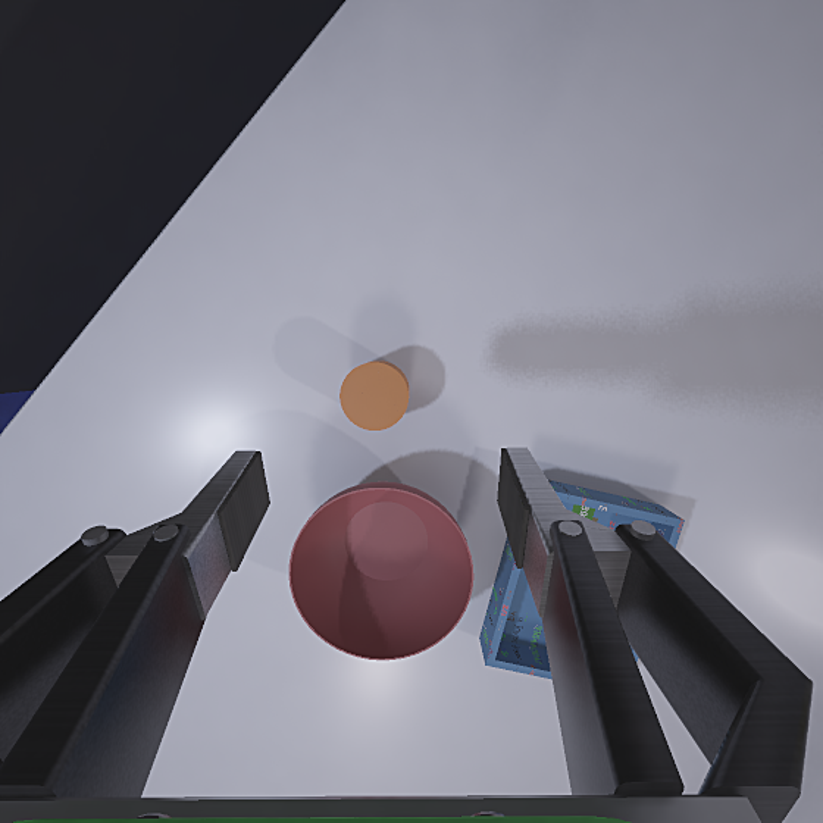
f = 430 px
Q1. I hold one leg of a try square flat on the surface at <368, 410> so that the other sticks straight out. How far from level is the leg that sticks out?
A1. roughly 90°

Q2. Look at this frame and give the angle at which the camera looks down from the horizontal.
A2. roughly 82°

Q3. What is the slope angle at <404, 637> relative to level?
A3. roughly 77°

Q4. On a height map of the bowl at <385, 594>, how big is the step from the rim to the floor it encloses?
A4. roughly 4.3 cm

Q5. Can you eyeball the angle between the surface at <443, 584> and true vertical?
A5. roughly 35°

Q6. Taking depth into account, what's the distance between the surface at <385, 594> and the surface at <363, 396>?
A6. roughly 13.3 cm

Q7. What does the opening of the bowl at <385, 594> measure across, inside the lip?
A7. roughly 9.8 cm

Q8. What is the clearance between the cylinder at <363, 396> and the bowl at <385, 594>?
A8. roughly 2.9 cm

